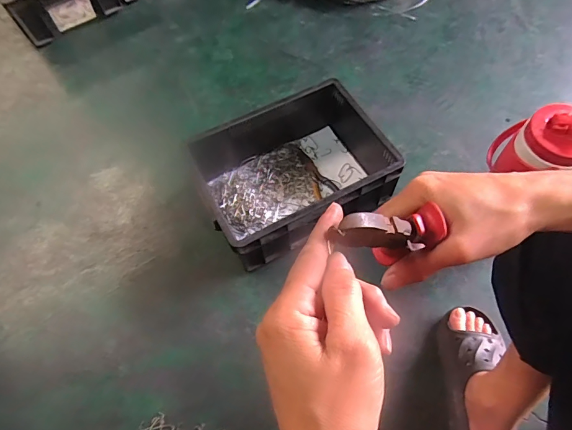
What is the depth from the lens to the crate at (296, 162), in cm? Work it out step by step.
Edges: (212, 222), (383, 133)
Physical size across the line of sight ≈ 37.3 cm
Size in pixels = √((383 − 212)² + (222 − 133)²) = 193 px
Focal length ≈ 380 px
Distance from the camera = focal length × physical size / size in pixels = 380 × 37.3 / 193 = 73.4 cm
